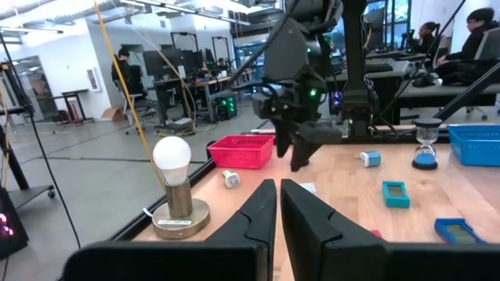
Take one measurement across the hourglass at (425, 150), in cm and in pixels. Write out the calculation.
Real size ≈ 10.3 cm
Edges: (424, 169), (428, 119)
Apparent size = √((428 − 424)² + (169 − 119)²) = 50 px
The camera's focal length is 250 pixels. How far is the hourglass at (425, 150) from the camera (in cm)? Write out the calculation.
Depth = focal length × real size / apparent size = 250 × 10.3 / 50 = 51.5 cm
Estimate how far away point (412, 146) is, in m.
0.634
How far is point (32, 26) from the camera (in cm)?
490.8
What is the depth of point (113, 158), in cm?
356.2
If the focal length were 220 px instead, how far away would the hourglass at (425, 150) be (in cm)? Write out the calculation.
Depth = focal length × real size / apparent size = 220 × 10.3 / 50 = 45.3 cm
